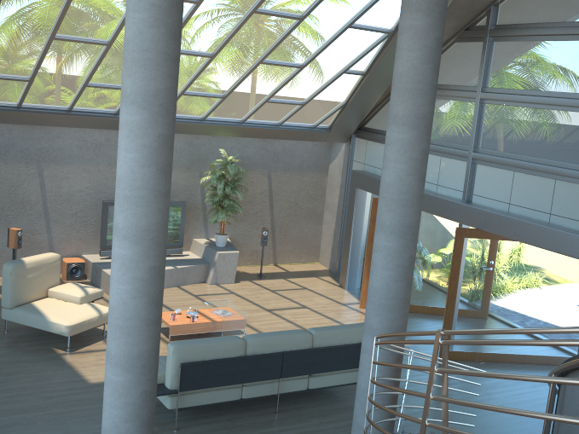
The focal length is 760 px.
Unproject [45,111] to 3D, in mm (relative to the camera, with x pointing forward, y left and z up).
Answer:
(11763, 3772, 1636)

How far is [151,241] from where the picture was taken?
5.24m

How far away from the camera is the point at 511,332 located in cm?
249

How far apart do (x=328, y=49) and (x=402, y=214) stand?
5.58m

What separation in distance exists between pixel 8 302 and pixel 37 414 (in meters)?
2.58

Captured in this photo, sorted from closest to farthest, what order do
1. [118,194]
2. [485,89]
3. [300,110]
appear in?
[118,194], [485,89], [300,110]

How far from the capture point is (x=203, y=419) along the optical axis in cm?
838

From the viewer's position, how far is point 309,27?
34.8 ft

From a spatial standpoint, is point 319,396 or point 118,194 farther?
point 319,396

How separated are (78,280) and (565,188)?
27.2ft

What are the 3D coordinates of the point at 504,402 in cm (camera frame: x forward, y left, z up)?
(966, -276, -238)

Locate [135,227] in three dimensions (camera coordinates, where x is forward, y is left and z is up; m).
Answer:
(5.19, 1.06, -0.07)

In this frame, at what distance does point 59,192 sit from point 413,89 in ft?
28.9

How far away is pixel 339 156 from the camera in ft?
51.4

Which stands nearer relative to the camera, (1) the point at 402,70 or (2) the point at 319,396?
(1) the point at 402,70

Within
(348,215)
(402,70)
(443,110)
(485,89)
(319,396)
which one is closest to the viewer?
(402,70)

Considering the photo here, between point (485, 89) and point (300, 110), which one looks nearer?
point (485, 89)

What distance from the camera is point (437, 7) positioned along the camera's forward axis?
20.0 ft

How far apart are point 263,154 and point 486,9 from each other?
5.78 metres

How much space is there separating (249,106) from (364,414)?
24.1 feet

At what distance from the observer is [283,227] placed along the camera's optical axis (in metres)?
15.9

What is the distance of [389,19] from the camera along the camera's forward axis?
1074cm

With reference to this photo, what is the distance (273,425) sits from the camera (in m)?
8.37
